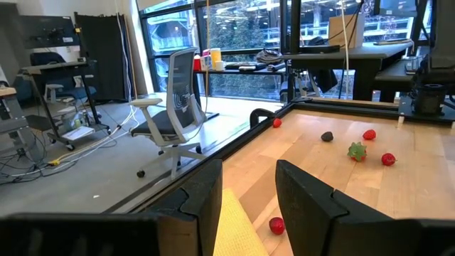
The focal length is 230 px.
Q1. Suppose you list the objects from nearest to farthest relative to the camera. Is the strawberry at (x=357, y=149) listed earlier than the red fruit at (x=277, y=226)?
A1. no

Q2. Suppose the red fruit at (x=277, y=226) is rotated so it points at the strawberry at (x=357, y=149). Does it then point right or left in the camera's view?
A2. right

Q3. Once the image is turned upside down by a half-turn rotation, is the red fruit at (x=277, y=226) on the right or left of the red berry at (x=387, y=159)?
A3. right

Q4. To look directly at the red berry at (x=387, y=159), should a person sharing the camera's viewpoint turn right or left?
A4. right

Q5. Moving straight from the camera at a steady speed, which of the red fruit at (x=277, y=226) or the strawberry at (x=357, y=149) would be reached sooner?
A5. the red fruit

Q6. With col = 1 - int(2 * x / width), which index would the strawberry at (x=357, y=149) get, column 1 or column 0?
A6. column 0

